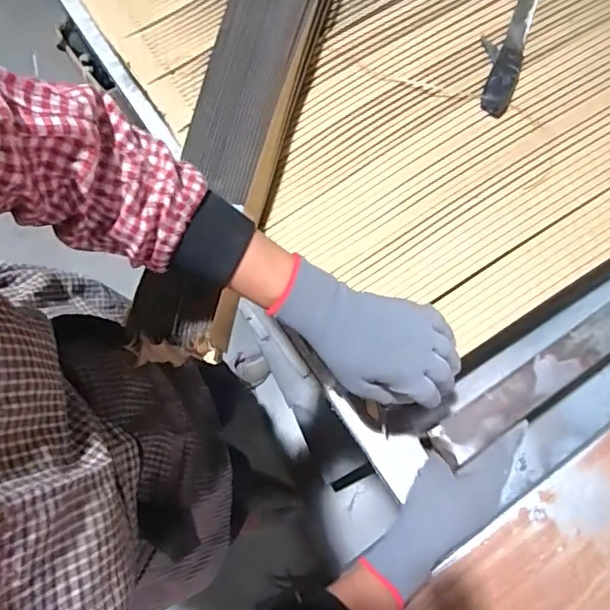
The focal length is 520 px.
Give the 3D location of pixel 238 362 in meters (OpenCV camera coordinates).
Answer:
(-0.172, 0.153, 1.409)

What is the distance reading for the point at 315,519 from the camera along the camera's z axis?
1.298 meters

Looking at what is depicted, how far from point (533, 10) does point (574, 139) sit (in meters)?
0.177

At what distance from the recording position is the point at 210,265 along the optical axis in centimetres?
38.3

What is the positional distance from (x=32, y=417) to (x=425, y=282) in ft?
1.183

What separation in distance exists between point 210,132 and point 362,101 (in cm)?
18.0

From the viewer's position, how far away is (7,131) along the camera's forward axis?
0.902ft

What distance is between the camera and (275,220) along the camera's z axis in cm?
55.7

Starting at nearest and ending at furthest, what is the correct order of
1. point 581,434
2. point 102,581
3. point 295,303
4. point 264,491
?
point 102,581 → point 295,303 → point 581,434 → point 264,491

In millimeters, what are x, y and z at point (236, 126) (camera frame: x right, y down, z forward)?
(-67, -179, 528)

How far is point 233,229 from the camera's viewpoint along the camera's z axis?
1.270 feet

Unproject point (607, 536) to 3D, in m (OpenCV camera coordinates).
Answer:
(0.301, 0.230, 0.485)

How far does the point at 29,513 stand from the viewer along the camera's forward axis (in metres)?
0.251

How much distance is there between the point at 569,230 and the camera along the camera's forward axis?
0.509m

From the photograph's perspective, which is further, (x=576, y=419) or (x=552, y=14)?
(x=552, y=14)

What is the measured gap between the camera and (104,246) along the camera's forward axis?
0.388 meters

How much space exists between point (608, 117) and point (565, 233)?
0.157m

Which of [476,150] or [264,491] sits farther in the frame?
[264,491]

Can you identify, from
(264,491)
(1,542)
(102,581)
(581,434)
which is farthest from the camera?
(264,491)

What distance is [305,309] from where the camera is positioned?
0.402 meters

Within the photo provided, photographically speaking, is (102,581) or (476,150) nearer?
(102,581)

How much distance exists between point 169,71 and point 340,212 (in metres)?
0.281

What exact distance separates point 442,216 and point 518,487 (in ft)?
0.964
